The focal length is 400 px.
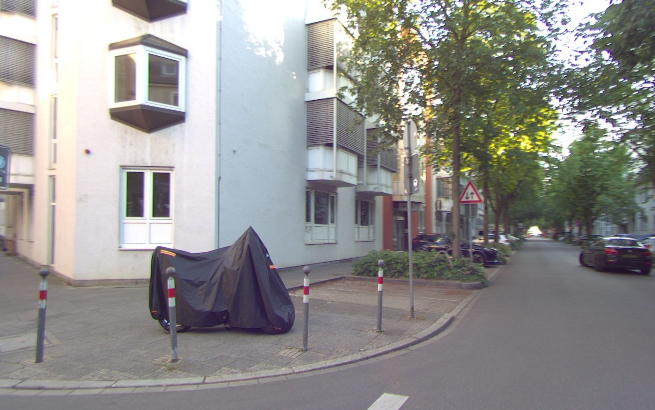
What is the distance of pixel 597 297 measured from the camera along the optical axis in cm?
889

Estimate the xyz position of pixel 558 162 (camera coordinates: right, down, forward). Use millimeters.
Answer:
(22256, -3958, 37004)

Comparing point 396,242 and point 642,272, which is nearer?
point 642,272

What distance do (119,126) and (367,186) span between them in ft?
36.9

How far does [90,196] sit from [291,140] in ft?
21.4

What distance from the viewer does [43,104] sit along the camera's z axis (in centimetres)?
1557

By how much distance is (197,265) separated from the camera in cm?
603

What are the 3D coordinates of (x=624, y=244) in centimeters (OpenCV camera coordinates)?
(1165, 146, 1477)

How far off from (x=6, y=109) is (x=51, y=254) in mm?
8213

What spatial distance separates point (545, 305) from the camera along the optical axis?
313 inches

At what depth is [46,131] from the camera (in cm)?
1541

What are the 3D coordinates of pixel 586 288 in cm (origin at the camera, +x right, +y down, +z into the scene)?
(696, 215, 1014)

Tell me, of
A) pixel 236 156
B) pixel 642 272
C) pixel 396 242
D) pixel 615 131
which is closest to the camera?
pixel 236 156

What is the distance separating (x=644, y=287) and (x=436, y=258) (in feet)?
18.6

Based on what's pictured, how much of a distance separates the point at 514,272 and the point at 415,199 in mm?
12428

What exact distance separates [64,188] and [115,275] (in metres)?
2.96

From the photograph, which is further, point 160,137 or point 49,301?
point 160,137

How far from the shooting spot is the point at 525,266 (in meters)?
16.7

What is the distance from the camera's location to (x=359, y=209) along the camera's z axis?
23168 mm

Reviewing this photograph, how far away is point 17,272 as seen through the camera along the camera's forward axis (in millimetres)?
13666

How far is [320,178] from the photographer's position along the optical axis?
617 inches

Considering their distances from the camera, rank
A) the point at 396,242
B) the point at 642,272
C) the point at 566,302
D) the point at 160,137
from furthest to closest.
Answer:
the point at 396,242
the point at 642,272
the point at 160,137
the point at 566,302

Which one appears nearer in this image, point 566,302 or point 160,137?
point 566,302
